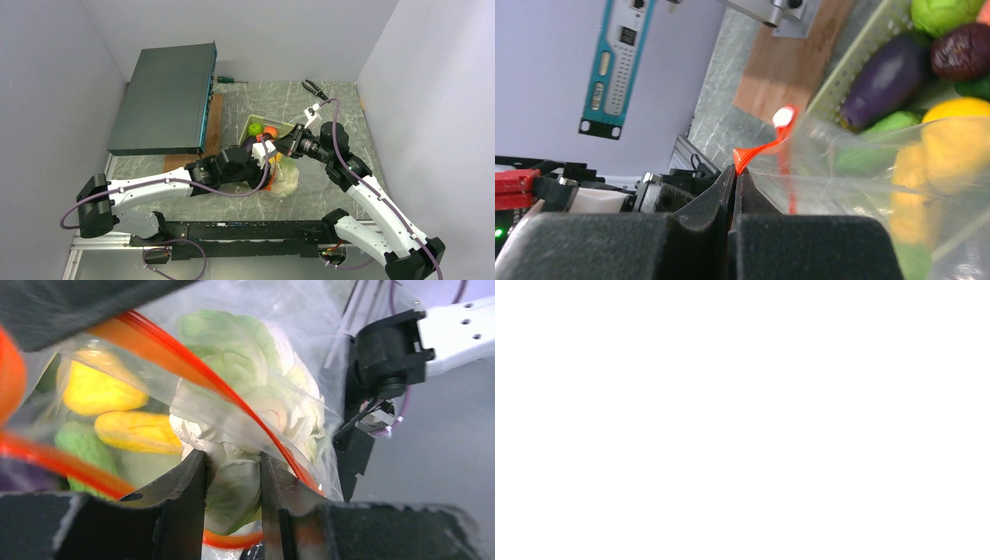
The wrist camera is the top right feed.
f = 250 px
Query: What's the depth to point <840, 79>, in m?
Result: 0.333 m.
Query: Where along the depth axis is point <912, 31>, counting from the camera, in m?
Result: 0.278 m.
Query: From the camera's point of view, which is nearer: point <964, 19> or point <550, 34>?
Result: Point <964, 19>.
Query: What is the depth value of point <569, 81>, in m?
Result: 0.643 m.
